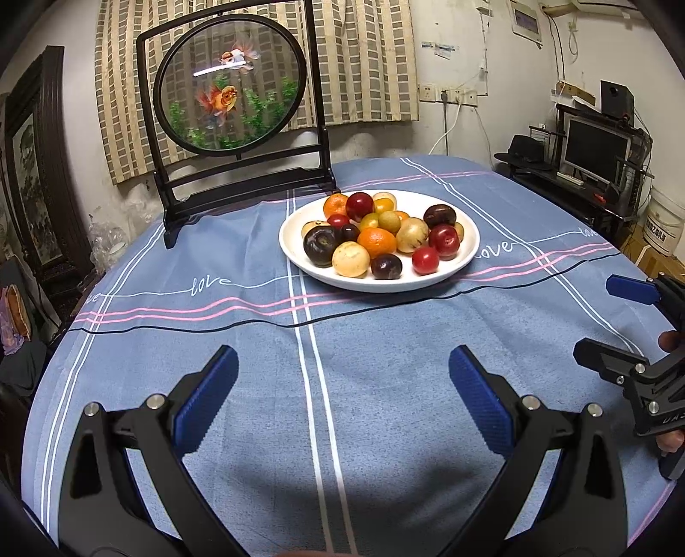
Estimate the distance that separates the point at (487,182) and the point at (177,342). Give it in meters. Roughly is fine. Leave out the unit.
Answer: 0.61
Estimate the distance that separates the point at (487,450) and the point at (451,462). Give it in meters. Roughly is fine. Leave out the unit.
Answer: 0.03
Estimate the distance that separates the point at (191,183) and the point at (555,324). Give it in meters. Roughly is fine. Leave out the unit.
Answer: 1.31
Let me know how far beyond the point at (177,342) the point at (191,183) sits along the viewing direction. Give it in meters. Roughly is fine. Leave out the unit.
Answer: 0.80
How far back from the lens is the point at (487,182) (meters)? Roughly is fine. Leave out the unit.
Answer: 0.49
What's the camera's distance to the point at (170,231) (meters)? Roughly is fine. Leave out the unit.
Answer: 0.42
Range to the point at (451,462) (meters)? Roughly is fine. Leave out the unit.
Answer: 0.12
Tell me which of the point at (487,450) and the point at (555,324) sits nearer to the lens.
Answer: point at (487,450)
